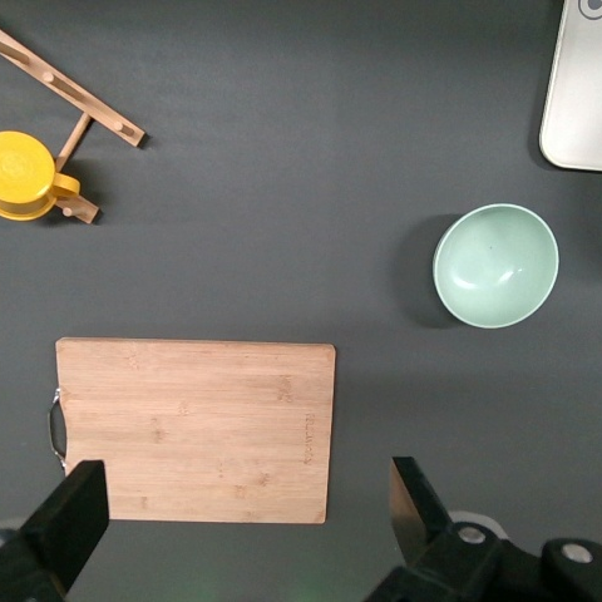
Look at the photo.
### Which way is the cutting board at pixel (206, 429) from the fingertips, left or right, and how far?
About 8.2 centimeters to the left.

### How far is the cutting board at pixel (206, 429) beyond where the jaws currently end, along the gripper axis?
Something like 42.3 centimeters.

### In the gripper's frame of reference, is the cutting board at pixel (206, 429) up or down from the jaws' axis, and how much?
Move the gripper 12.7 centimeters down.

